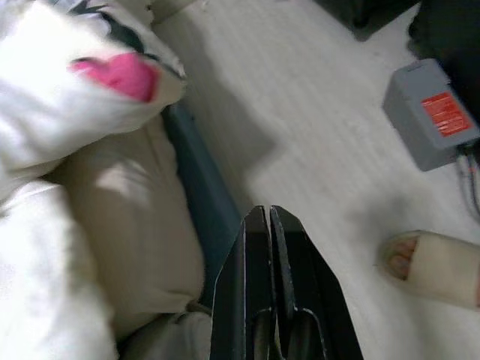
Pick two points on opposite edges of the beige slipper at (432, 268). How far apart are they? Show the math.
Real size ≈ 11.7 cm
Edges: (425, 297), (442, 235)
Size in pixels = sqrt((442 - 425)^2 + (297 - 235)^2) = 64 px
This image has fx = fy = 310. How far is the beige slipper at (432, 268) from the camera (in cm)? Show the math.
Depth = focal length * real size / size in pixels = 310 * 11.7 / 64 = 56.7 cm
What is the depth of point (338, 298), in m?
0.070
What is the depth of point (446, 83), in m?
0.573
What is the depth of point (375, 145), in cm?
69.1
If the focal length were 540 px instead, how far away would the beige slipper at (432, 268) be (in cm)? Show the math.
Depth = focal length * real size / size in pixels = 540 * 11.7 / 64 = 98.7 cm
